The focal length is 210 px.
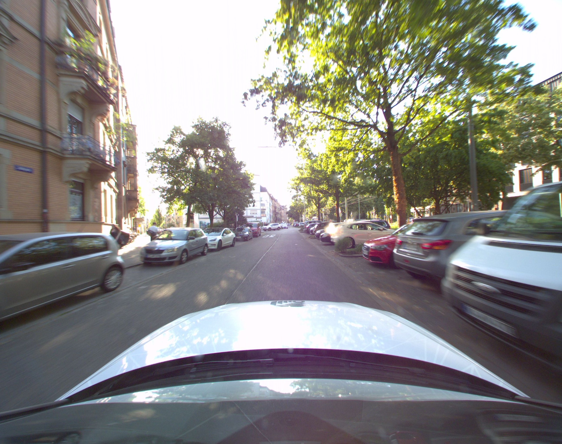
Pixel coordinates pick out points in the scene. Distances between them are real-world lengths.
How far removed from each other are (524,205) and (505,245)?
866 mm

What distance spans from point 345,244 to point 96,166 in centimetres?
1264

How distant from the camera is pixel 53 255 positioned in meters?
4.48

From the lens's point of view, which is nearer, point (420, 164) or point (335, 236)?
point (335, 236)

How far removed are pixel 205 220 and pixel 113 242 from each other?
62.9 metres

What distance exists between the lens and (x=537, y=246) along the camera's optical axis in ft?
6.74

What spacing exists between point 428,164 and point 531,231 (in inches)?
534

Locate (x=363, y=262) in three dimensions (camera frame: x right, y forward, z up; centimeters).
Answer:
(278, 748, -147)

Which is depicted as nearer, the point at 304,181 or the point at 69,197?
the point at 69,197

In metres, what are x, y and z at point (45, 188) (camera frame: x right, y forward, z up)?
(-9.55, 8.39, 1.27)

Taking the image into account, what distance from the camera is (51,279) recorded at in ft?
12.6

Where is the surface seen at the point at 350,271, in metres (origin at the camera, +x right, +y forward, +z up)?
(1.97, 6.27, -1.48)

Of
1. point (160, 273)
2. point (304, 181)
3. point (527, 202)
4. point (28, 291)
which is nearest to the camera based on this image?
point (527, 202)

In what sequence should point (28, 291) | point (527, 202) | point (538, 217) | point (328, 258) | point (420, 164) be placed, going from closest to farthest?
point (538, 217)
point (527, 202)
point (28, 291)
point (328, 258)
point (420, 164)

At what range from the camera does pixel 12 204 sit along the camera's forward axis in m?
7.44

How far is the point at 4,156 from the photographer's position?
7270mm

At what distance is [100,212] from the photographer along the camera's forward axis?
11657mm

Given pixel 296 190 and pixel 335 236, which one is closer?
pixel 335 236

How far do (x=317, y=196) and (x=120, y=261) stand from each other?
98.4ft

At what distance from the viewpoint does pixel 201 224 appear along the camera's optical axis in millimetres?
64141

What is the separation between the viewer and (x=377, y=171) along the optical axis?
660 inches

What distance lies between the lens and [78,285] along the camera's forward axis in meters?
4.36

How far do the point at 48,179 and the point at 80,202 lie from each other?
7.91ft
